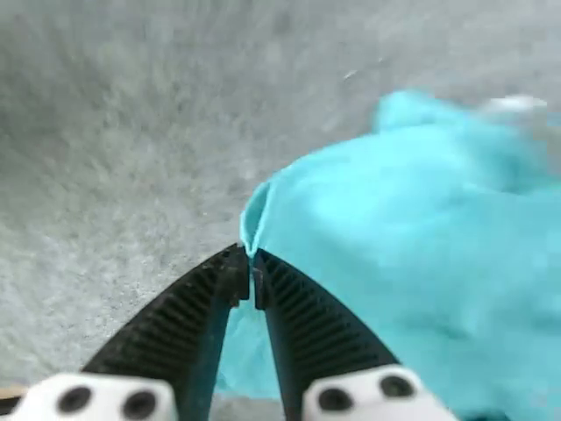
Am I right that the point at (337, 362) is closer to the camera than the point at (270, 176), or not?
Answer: Yep
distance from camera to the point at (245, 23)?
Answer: Approx. 0.146 m
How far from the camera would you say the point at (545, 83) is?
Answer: Approx. 0.161 m
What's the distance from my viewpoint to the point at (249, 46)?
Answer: Approx. 0.149 m
